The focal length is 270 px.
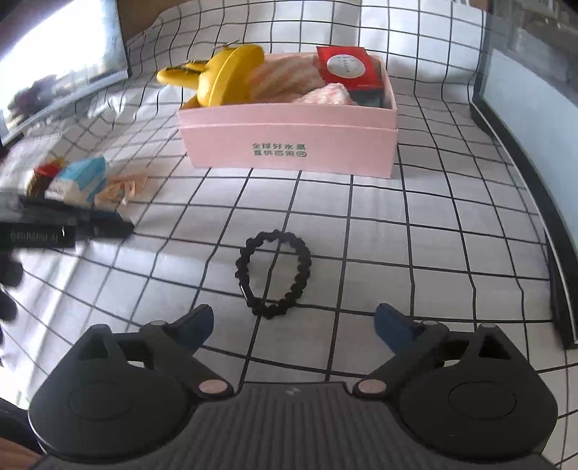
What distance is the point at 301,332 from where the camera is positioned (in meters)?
0.156

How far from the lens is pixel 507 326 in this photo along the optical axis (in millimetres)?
136

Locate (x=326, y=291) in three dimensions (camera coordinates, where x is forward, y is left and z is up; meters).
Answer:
(0.171, -0.022, -0.029)

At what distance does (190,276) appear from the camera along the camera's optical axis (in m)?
0.187

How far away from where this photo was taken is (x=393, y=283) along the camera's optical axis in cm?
16.9

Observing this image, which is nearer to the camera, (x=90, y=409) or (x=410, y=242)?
(x=90, y=409)

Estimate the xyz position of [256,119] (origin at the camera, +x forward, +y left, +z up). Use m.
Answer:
(0.206, 0.030, 0.105)

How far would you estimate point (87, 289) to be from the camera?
0.186 m

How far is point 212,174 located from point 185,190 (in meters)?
0.031

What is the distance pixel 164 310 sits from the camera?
0.563ft

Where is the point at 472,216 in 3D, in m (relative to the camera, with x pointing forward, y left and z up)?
(0.197, -0.157, 0.026)

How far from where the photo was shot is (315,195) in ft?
0.731

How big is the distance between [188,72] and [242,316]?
230 mm

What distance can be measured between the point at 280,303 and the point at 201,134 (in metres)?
0.172

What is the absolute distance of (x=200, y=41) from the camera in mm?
319

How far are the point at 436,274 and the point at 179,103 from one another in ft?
1.353

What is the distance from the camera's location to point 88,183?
9.68 inches

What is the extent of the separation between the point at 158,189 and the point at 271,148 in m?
0.126

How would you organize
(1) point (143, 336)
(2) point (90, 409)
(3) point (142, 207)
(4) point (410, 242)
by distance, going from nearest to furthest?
(2) point (90, 409) → (1) point (143, 336) → (4) point (410, 242) → (3) point (142, 207)

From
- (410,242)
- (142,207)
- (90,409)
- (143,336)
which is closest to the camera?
(90,409)

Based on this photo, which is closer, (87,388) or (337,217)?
(87,388)

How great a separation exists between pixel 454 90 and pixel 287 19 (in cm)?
26.9

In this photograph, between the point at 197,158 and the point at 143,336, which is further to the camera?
the point at 197,158
